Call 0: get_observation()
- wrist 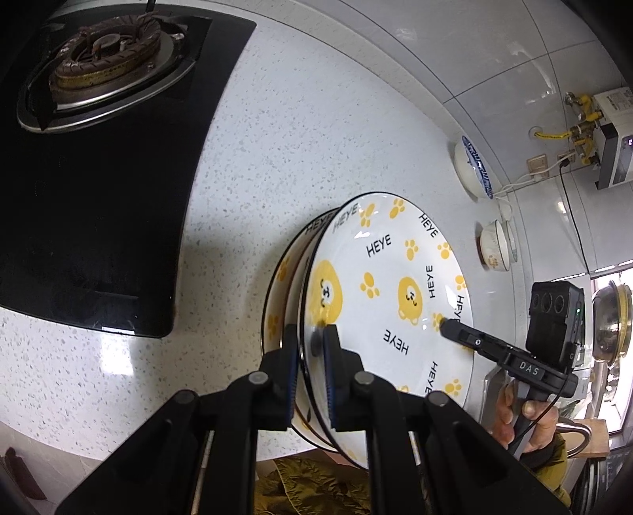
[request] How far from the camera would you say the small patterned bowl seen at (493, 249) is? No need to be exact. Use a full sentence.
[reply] The small patterned bowl seen at (493, 249) lies at roughly 378 mm from the camera.
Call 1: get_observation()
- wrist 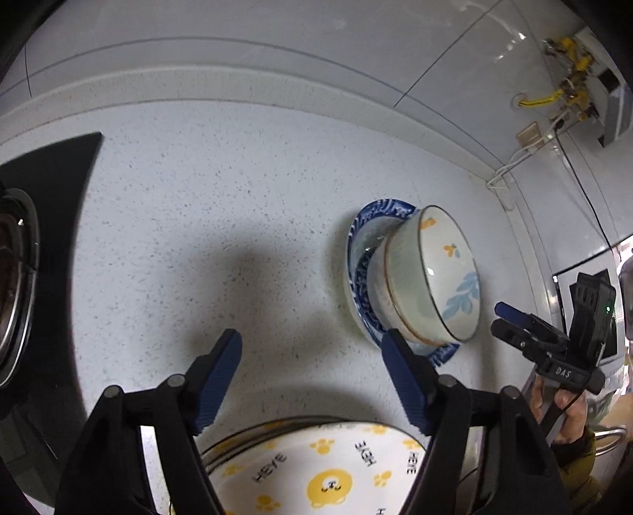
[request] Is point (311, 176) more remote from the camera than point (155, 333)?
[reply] Yes.
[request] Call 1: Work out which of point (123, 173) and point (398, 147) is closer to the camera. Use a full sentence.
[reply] Measured from the camera, the closer of point (123, 173) and point (398, 147) is point (123, 173).
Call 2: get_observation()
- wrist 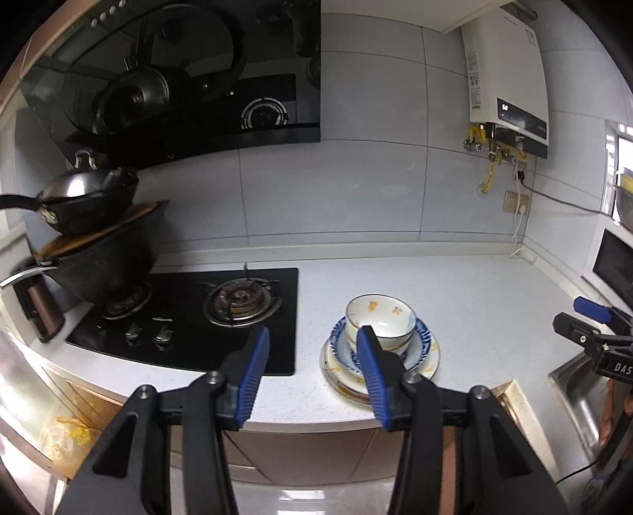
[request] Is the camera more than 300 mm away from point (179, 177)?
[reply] Yes.
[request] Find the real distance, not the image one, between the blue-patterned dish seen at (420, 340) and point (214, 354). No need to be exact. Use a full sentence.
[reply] The blue-patterned dish seen at (420, 340) and point (214, 354) sit about 375 mm from each other.
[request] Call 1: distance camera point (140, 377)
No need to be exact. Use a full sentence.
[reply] The depth at point (140, 377) is 125 mm.
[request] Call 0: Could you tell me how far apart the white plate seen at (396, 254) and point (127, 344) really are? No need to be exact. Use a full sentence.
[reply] As the crow flies, the white plate seen at (396, 254) to point (127, 344) is 210 mm.
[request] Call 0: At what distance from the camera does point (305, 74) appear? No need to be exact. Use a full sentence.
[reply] The distance from the camera to point (305, 74) comes out to 233 mm.
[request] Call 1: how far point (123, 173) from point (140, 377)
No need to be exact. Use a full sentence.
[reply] distance from point (123, 173) to point (140, 377) is roughly 179 mm
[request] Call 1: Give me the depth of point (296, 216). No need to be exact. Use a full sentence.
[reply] The photo places point (296, 216) at a depth of 229 mm.
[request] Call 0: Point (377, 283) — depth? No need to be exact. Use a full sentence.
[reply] In camera coordinates, point (377, 283) has a depth of 187 mm.
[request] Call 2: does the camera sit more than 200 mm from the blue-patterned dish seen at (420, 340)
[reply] Yes.
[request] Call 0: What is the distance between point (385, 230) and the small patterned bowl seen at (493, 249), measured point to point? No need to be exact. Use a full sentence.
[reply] The real-world distance between point (385, 230) and the small patterned bowl seen at (493, 249) is approximately 345 mm.
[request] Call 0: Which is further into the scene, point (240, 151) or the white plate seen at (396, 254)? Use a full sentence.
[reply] Of the two, point (240, 151) and the white plate seen at (396, 254), the farther is the white plate seen at (396, 254).
